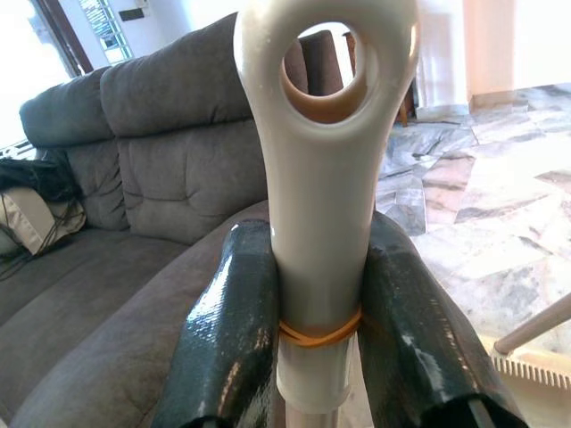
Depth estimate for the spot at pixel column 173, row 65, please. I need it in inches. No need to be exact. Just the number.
34

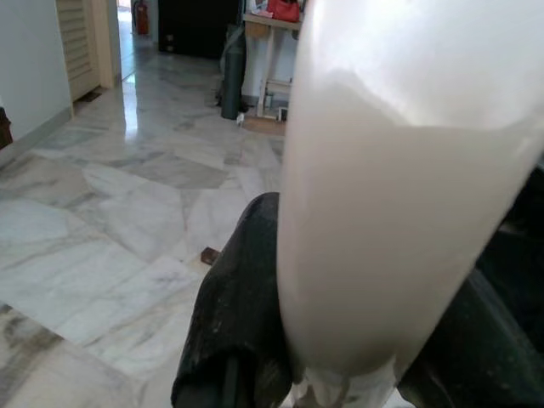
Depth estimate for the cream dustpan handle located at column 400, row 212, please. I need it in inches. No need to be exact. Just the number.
2

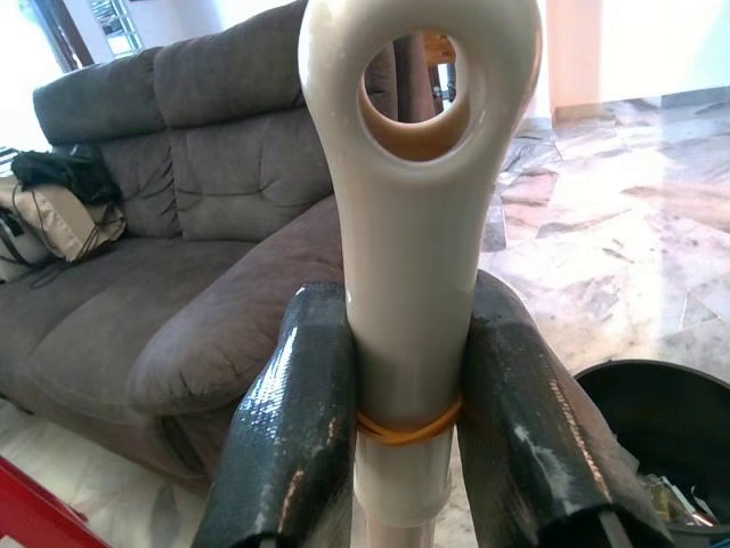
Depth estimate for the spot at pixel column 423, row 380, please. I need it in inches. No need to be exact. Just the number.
3

